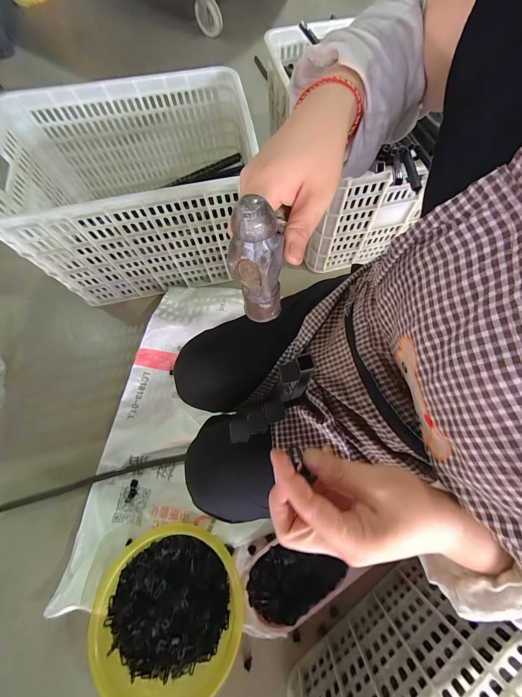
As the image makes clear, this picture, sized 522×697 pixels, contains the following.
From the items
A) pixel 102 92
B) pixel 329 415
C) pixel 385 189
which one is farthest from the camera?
pixel 102 92

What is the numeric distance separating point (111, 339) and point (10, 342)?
333mm

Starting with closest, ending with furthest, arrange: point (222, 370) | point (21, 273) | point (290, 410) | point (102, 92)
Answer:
point (290, 410) < point (222, 370) < point (102, 92) < point (21, 273)

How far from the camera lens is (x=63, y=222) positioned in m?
0.616

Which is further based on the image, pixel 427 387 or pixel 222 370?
pixel 222 370

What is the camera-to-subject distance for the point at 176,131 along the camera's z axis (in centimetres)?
84.0

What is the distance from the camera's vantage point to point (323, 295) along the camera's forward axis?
463 millimetres

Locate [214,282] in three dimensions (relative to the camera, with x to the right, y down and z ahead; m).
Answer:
(-0.150, -0.228, 0.938)

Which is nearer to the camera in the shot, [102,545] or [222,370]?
[222,370]

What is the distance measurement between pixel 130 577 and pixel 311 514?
0.666 m

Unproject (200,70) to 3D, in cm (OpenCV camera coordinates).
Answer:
(-15.7, -74.1, 70.6)

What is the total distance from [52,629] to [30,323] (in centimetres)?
81.1

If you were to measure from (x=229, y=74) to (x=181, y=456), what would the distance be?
1.037 m

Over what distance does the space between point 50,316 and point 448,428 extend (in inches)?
45.40

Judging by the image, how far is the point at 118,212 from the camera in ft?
2.018

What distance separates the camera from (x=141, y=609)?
63.9 centimetres

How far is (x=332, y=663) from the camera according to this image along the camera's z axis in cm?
61.0

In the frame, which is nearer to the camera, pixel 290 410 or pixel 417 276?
pixel 417 276

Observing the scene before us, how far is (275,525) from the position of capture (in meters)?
0.221

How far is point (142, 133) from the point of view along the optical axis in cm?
83.2

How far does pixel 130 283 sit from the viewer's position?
87.8cm

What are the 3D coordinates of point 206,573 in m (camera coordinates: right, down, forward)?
(-0.115, 0.489, 0.679)

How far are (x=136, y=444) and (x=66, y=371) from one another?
33.6 cm
